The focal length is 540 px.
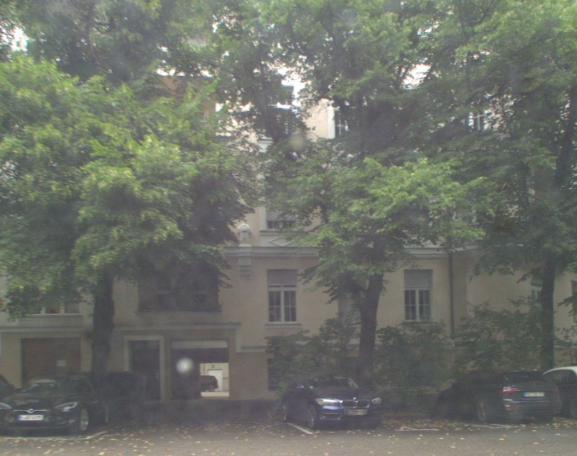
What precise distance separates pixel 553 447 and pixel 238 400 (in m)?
14.8

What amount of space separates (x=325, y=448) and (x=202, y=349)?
16.3 metres

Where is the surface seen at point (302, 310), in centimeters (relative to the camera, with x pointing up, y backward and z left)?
(-355, -2351, -58)

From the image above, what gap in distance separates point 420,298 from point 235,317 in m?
10.4

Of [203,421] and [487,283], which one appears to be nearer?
[203,421]

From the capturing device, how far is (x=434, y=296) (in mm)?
24475

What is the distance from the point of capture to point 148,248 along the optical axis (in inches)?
476

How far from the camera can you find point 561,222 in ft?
52.8

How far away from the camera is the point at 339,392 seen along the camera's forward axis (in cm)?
1223

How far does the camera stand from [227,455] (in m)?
8.34

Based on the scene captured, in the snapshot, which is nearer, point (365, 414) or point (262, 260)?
point (365, 414)

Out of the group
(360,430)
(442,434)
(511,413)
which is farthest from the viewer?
(511,413)

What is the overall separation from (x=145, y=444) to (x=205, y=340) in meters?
13.1

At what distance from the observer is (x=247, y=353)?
22.6 m

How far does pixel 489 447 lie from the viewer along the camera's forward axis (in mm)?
8521

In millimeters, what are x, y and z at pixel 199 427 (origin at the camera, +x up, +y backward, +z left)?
(-5070, -13292, 2343)

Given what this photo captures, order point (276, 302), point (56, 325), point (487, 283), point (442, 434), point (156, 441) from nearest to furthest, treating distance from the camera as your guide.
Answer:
point (156, 441) < point (442, 434) < point (56, 325) < point (487, 283) < point (276, 302)

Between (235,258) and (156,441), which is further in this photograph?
(235,258)

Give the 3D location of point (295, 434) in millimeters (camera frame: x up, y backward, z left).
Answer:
(-4293, -10922, -142)

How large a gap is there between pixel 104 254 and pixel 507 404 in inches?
389

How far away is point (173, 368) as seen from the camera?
2383 centimetres

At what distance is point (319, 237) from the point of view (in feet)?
42.2

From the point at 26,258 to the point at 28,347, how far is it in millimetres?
12598
